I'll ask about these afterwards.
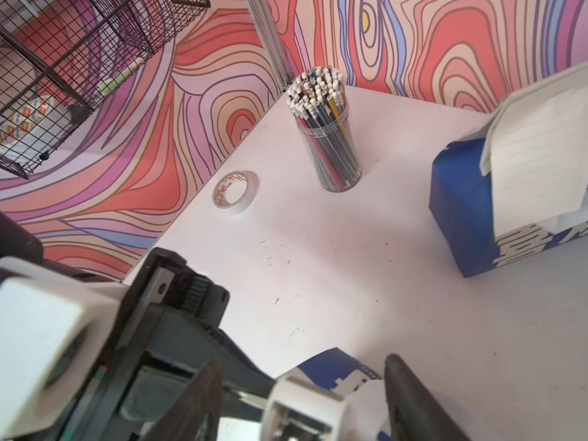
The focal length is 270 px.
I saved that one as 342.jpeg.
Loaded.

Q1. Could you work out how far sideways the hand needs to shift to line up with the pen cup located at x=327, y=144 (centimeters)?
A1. 2.9 cm right

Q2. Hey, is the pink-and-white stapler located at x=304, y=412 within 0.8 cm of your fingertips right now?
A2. No

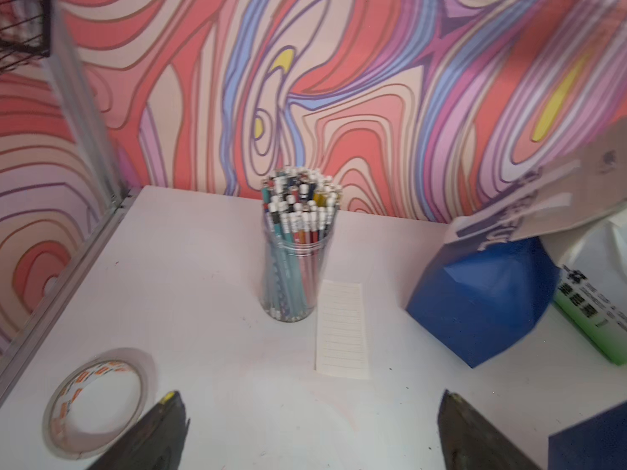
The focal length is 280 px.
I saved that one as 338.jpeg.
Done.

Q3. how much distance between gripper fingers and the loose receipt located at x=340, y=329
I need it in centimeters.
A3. 31.4 cm

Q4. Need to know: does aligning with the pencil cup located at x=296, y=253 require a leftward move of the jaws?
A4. Yes

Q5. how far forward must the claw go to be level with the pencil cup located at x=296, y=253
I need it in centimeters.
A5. 20.0 cm

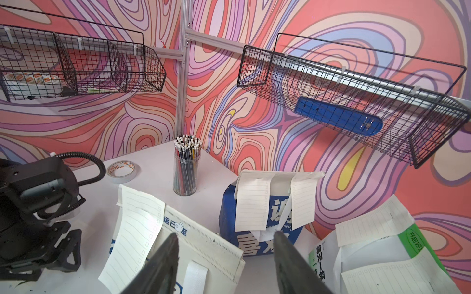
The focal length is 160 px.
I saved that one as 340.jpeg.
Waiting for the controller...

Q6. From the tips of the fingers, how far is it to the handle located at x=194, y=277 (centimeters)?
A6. 15.0 cm

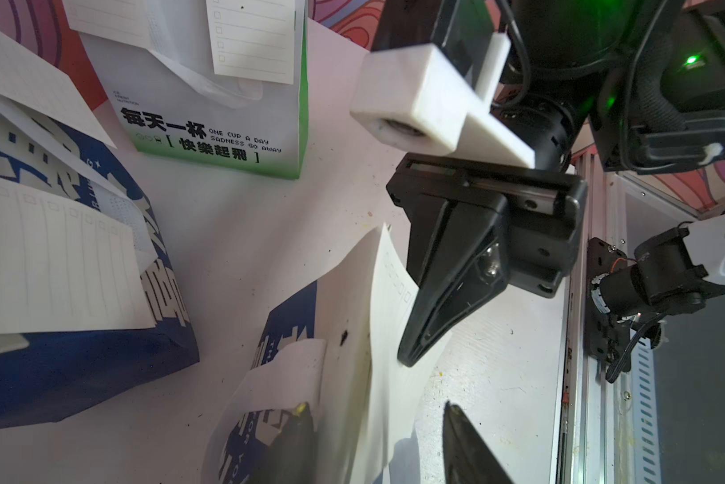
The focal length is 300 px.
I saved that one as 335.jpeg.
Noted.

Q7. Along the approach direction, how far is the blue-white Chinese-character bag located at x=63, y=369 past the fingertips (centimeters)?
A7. 6.3 cm

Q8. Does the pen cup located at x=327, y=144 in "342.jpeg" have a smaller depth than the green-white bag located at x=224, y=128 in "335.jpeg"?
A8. No

